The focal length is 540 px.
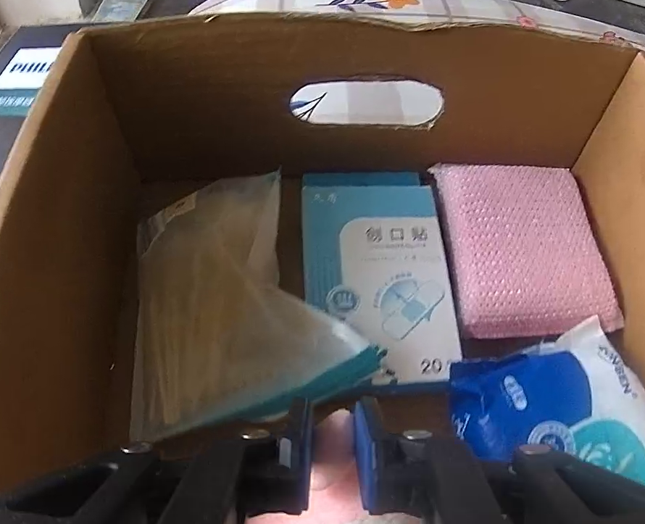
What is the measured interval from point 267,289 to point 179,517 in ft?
0.561

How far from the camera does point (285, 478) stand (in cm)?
9.4

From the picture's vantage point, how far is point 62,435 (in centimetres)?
18.9

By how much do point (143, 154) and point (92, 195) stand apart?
0.062 meters

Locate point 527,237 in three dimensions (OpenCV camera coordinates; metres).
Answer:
(0.105, -0.013, 0.265)

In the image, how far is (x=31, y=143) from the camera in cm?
18.2

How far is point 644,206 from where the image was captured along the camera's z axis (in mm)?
228

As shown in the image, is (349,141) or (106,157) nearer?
(106,157)

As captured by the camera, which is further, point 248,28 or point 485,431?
point 248,28

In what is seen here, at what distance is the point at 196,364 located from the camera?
22.9 centimetres

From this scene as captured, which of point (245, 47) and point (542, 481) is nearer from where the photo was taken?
point (542, 481)

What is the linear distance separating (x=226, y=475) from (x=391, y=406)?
0.547ft

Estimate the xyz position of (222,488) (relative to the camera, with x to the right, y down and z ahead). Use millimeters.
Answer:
(-16, 35, 79)

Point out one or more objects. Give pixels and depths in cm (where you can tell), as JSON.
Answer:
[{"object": "blue wipes pack", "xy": [552, 413], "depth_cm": 20.4}, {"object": "clear bag", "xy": [211, 297]}, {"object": "plaster box", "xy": [378, 268], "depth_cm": 26.9}]

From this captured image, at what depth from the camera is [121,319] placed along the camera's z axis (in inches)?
10.26

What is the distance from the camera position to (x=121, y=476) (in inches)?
3.11

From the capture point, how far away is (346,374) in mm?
226

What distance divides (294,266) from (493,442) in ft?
0.433
